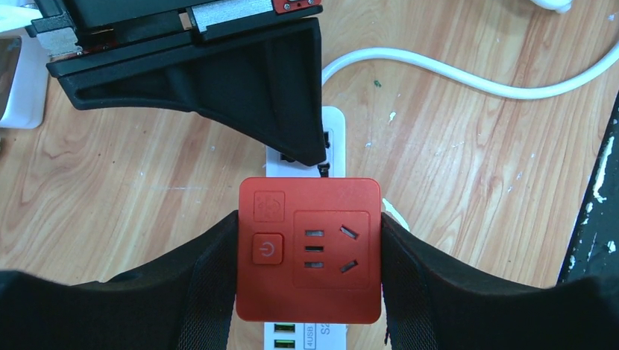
Camera distance of point (306,289) in m?
0.128

Camera distance of point (33,47) in m?
0.234

Camera distance of point (471,57) in m?
0.224

Camera distance of point (470,118) in m?
0.220

Camera distance of point (203,328) in m?
0.090

Camera distance of point (331,214) in m?
0.130

